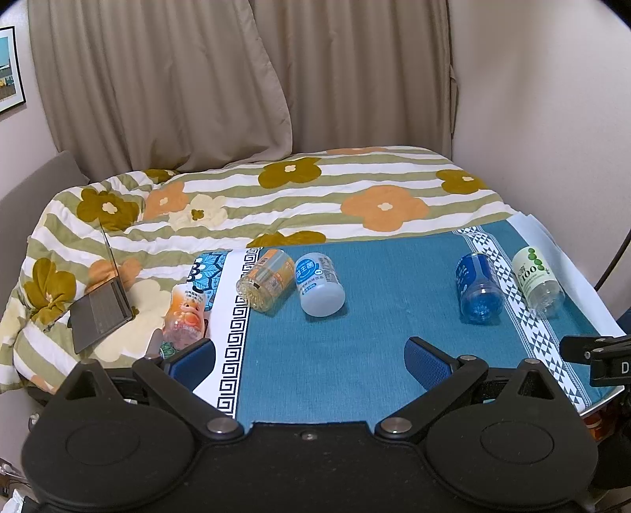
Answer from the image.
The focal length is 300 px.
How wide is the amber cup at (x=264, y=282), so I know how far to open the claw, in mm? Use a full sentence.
The amber cup at (x=264, y=282) measures 57 millimeters across.
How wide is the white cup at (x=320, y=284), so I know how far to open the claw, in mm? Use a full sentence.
The white cup at (x=320, y=284) measures 57 millimeters across.
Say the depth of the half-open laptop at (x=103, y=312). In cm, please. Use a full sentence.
The depth of the half-open laptop at (x=103, y=312) is 70.6 centimeters.
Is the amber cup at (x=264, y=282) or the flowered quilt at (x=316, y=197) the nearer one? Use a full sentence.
Between the amber cup at (x=264, y=282) and the flowered quilt at (x=316, y=197), the one more in the foreground is the amber cup.
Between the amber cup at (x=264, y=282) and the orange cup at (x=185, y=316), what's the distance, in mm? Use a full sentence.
A string stretched from the amber cup at (x=264, y=282) to the orange cup at (x=185, y=316) would measure 118 millimeters.
